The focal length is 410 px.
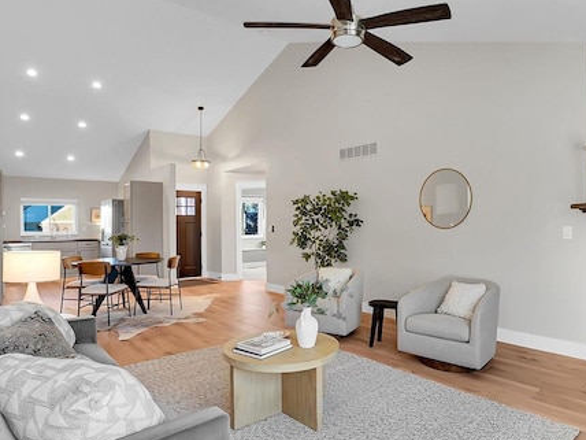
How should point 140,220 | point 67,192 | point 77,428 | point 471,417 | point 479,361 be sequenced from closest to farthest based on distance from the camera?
point 77,428
point 471,417
point 479,361
point 140,220
point 67,192

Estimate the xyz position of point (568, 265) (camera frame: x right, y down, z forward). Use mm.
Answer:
(2550, 416, 3552)

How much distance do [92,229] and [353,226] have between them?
8339mm

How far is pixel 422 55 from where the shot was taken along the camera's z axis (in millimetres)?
4771

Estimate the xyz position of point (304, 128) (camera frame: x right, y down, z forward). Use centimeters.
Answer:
(21, -142, 658)

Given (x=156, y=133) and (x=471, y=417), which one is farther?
(x=156, y=133)

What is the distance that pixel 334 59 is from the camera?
5.98 m

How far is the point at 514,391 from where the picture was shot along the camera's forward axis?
283 centimetres

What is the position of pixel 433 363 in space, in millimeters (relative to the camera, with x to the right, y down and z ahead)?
(1227, 1252, 3438)

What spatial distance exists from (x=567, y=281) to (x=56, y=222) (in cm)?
1136

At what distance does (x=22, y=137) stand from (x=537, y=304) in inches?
367

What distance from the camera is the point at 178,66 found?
705cm

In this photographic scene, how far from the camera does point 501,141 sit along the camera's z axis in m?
4.06

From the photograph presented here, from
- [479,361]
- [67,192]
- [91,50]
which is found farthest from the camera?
[67,192]

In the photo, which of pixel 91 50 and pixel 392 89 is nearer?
pixel 392 89

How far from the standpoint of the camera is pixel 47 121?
324 inches

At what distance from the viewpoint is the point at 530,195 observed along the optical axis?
3825 millimetres

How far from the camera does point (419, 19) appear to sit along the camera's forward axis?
2.57m

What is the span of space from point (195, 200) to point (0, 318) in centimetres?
711

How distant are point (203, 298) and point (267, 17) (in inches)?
171

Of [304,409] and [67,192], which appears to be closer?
[304,409]

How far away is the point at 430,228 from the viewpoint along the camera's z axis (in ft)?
15.4

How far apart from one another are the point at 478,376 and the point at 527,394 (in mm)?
426
